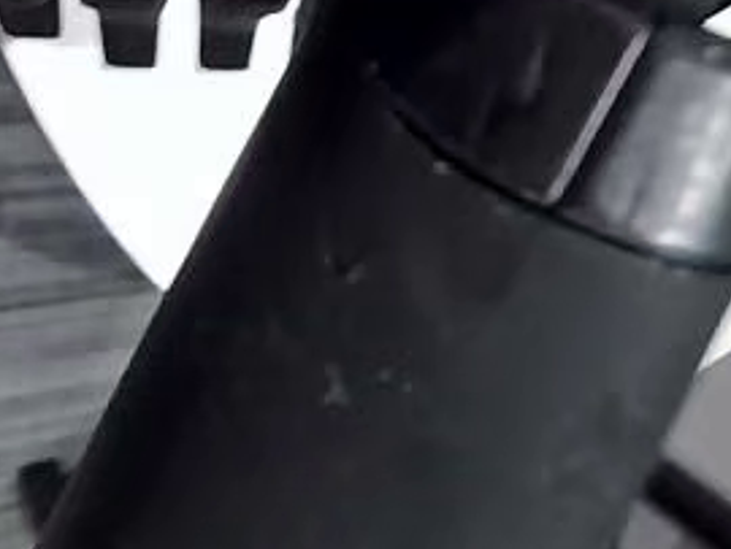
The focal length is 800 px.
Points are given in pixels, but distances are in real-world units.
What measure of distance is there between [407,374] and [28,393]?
0.77m

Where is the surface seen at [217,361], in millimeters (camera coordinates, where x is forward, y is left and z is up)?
(61, 11, -7)

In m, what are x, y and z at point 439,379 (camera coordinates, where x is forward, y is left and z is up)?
(0.060, -0.005, -0.007)

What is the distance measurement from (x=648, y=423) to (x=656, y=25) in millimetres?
29

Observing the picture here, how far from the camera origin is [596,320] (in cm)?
6.1

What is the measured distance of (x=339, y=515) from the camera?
6.1cm

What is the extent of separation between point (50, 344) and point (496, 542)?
0.74 m

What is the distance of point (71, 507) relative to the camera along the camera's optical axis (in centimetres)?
7.0

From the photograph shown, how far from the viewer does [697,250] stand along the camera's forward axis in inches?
2.40

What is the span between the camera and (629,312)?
61mm

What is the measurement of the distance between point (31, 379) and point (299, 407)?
755 millimetres

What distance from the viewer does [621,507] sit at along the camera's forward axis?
68mm

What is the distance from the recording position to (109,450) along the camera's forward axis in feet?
0.22

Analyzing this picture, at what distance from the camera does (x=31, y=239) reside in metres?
0.67

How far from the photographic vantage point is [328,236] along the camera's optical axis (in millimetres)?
59

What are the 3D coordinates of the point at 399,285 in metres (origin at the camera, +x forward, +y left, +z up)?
(0.059, -0.002, -0.001)
